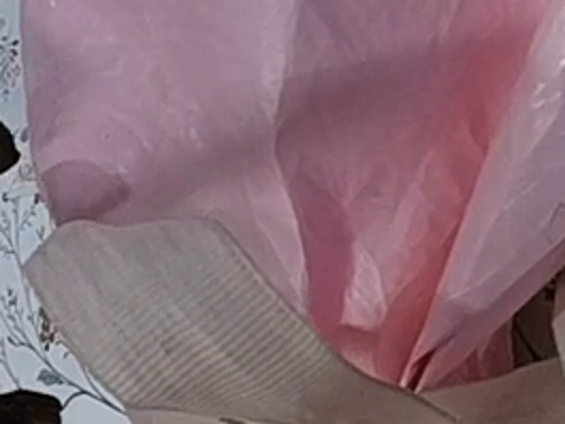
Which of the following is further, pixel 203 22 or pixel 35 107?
pixel 35 107

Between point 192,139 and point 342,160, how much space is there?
30 mm

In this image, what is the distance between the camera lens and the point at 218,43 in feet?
0.427

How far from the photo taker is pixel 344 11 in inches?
4.78

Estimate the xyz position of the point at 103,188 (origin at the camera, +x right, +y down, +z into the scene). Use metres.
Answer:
(-0.039, -0.004, 0.154)

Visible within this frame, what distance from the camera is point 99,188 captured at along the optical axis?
15.4 centimetres

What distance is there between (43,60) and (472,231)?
10.0cm

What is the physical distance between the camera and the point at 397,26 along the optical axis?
125 millimetres

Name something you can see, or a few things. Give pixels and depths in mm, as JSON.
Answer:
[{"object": "ribbon", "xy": [397, 401], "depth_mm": 116}]

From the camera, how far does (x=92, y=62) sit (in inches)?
5.87

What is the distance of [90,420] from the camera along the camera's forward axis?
0.327 meters

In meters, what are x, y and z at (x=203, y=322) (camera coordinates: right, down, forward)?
(-0.011, 0.016, 0.102)

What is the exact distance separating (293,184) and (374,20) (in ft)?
0.109

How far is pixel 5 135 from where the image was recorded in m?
0.139

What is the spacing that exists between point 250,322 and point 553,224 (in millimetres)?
53

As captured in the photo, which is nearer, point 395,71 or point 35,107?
point 395,71

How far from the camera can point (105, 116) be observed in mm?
150
